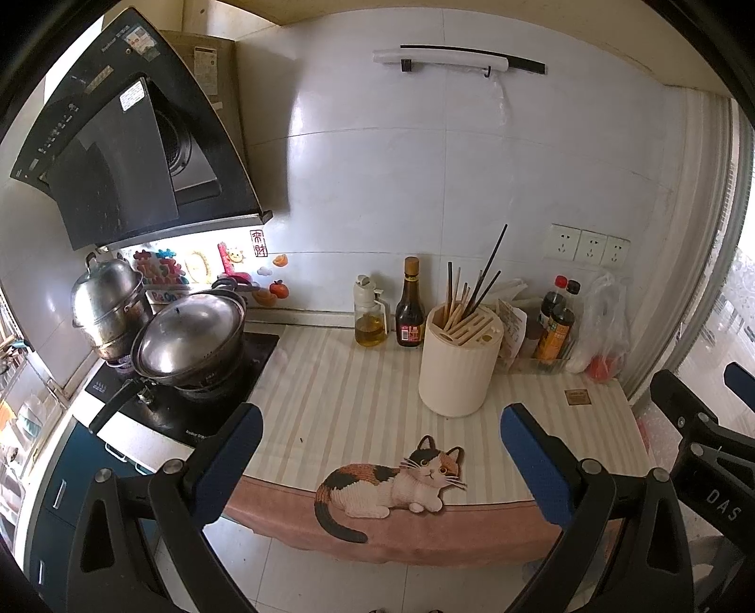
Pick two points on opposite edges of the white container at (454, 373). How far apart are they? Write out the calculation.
Real span ≈ 13.7 cm
Opposite edges: (422, 355), (494, 365)
Apparent span = sqrt((494 - 422)^2 + (365 - 355)^2) = 73 px
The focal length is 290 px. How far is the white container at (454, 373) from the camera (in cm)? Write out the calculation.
Depth = focal length * real span / apparent span = 290 * 13.7 / 73 = 54.4 cm
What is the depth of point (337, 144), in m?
0.52
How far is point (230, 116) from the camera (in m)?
0.44
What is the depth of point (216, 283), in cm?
74.6
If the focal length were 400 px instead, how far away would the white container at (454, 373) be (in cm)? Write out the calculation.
Depth = focal length * real span / apparent span = 400 * 13.7 / 73 = 75.1 cm
